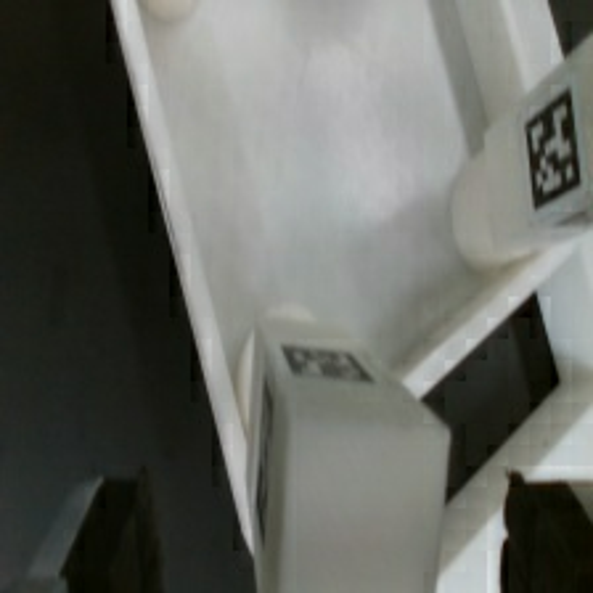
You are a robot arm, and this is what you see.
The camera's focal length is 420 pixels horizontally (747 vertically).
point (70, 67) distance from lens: 6.6 in
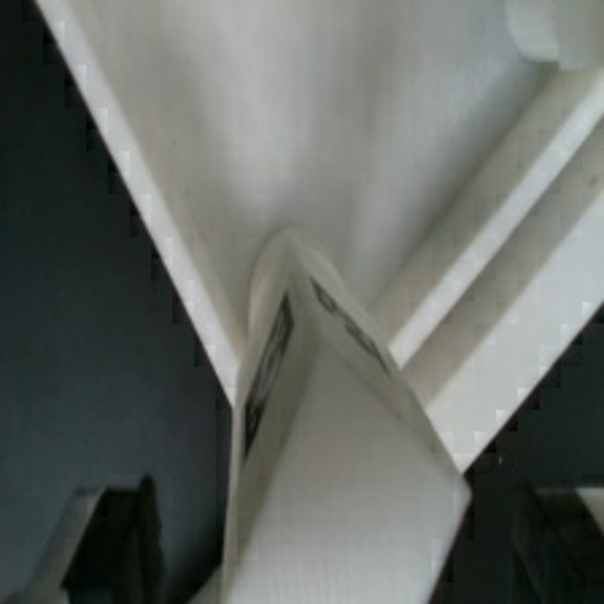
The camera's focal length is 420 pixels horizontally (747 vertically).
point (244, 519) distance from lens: 2.9 in
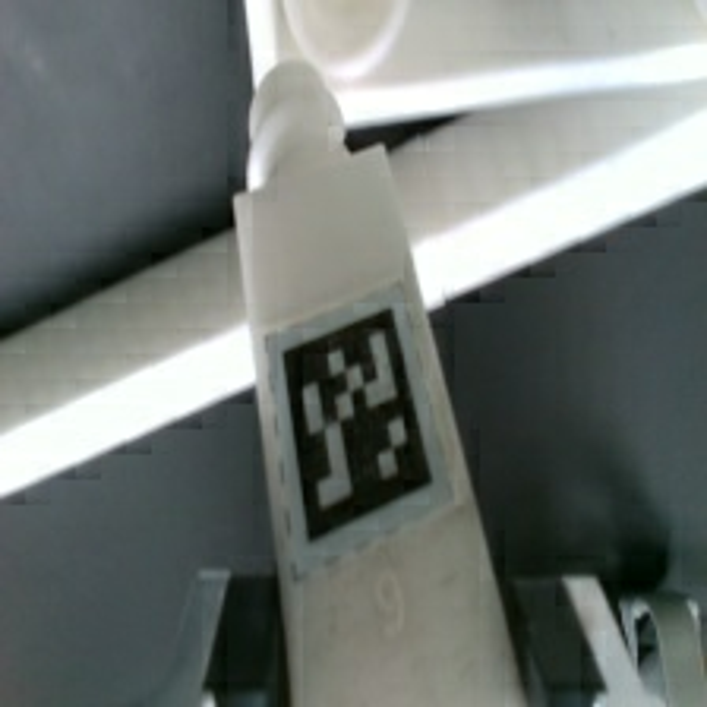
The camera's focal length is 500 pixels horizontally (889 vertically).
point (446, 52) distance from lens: 5.8 in
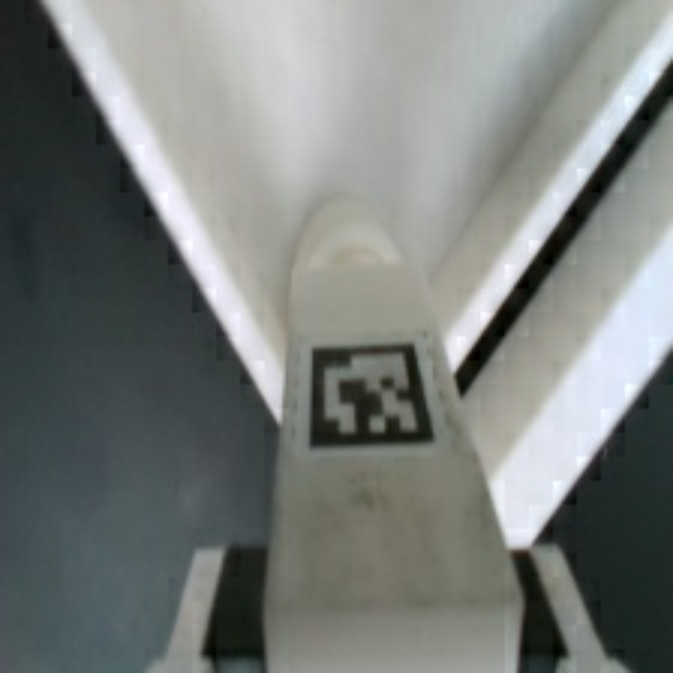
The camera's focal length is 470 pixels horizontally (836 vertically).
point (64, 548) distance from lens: 6.1 in
